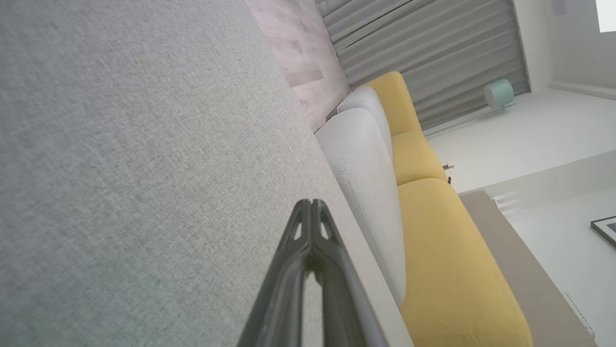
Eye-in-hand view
Let me check the distance from the spot at (48, 176) to the spot at (119, 33).
1: 15.1 cm
2: 10.0 cm
2: 10.0 cm
What distance is the spot at (441, 50) from the camera at?
1: 478.2 cm
2: 313.6 cm
2: 313.6 cm
In this picture, how far from the camera is the spot at (48, 176)?
1: 6.0 cm
2: 9.8 cm
2: 9.8 cm
Need depth of the spot at (425, 168) from the camera.
1: 49.5 cm
2: 325.1 cm
3: 92.7 cm
4: 173.6 cm
4: 173.6 cm
